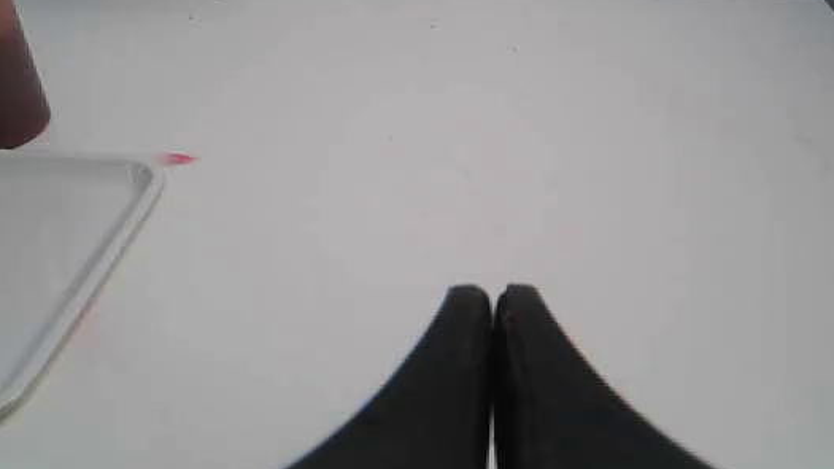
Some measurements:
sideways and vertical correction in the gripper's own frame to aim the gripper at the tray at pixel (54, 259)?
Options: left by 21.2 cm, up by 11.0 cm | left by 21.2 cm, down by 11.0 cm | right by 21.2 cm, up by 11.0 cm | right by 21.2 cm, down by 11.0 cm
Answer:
left by 21.2 cm, down by 11.0 cm
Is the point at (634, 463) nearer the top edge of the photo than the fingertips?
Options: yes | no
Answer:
no
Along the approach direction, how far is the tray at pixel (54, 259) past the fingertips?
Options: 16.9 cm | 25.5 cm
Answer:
25.5 cm
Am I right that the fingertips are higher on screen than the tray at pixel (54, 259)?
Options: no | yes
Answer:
no
